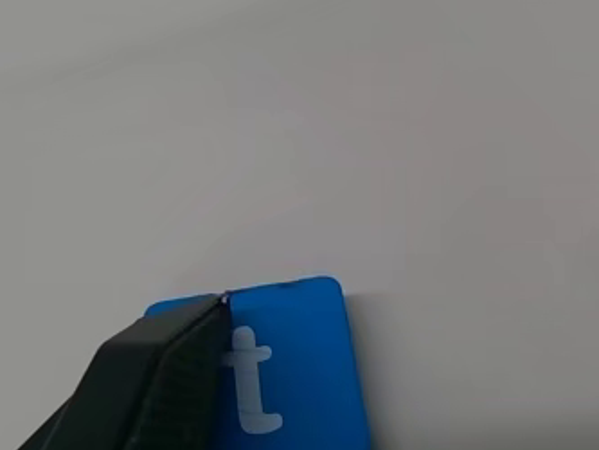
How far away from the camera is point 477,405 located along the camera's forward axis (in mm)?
105

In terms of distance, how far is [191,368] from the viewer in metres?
0.08

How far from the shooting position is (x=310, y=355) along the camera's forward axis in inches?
4.03

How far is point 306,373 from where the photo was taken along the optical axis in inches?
3.97

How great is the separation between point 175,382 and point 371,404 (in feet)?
0.13

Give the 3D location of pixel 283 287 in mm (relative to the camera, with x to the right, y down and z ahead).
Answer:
(-2, 10, 109)

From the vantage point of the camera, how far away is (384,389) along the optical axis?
109mm

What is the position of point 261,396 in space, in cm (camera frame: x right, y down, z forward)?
(-0.5, 2.4, 9.9)

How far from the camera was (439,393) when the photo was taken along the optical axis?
107 mm

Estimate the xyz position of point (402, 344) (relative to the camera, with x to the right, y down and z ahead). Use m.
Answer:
(0.016, 0.019, 0.112)

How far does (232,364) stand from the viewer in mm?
102

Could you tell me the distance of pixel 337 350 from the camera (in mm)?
103

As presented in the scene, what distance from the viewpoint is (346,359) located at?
102 millimetres
